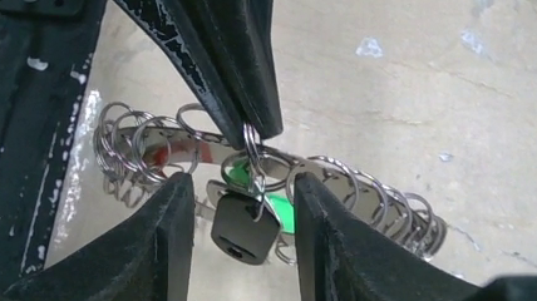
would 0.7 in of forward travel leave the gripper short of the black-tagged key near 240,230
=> nope
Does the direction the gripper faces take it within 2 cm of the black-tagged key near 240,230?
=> nope
